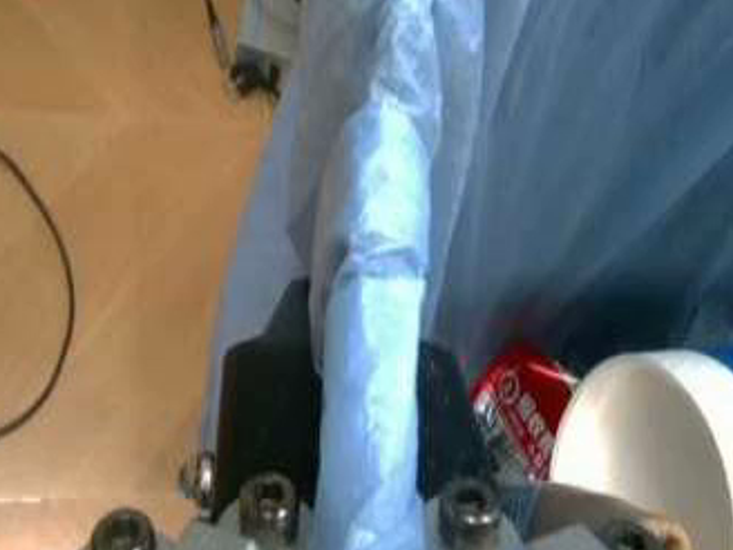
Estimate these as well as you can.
Tell me how far into the scene the surface at (x=240, y=34) sits, measured from the camera. Roughly is fine. Answer in a sentence. I'd say 41 in.
Say the depth of the surface at (x=186, y=401). Roughly is fine. Tell me briefly. About 35 in.
How far is the surface at (x=103, y=36) from me, looking through this camera? Roughly is fine. Answer in a sentence. The surface at (x=103, y=36) sits about 40 in away.
How far away does the surface at (x=34, y=77) sit from the point where this was shot? Roughly is fine. Answer in a sentence. I'd estimate 38 in.
What's the depth of the surface at (x=65, y=117) in this frame? Roughly is fine. Answer in a sentence. The camera is 38 in from the surface at (x=65, y=117).
